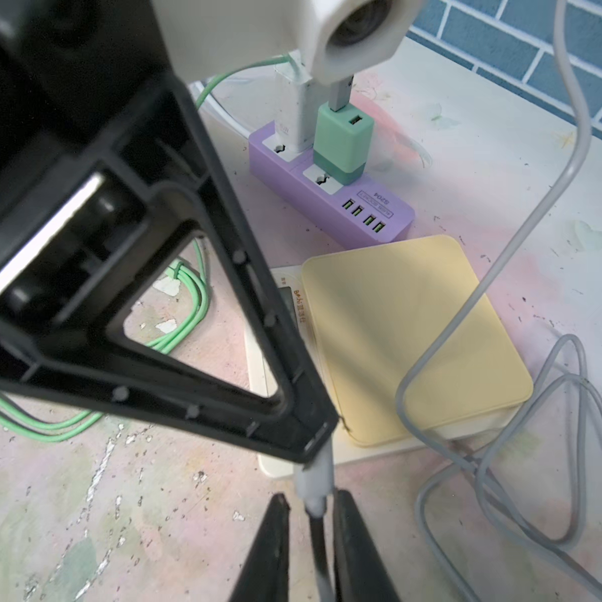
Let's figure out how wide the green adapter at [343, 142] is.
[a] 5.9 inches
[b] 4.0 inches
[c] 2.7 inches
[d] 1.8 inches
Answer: [d] 1.8 inches
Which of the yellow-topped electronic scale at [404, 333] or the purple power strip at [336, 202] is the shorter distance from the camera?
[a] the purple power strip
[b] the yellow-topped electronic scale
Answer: [b] the yellow-topped electronic scale
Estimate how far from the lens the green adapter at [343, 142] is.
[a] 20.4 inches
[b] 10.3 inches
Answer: [b] 10.3 inches
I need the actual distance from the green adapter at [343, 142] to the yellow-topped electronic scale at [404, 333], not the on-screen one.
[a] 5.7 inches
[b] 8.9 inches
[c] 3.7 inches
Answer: [a] 5.7 inches
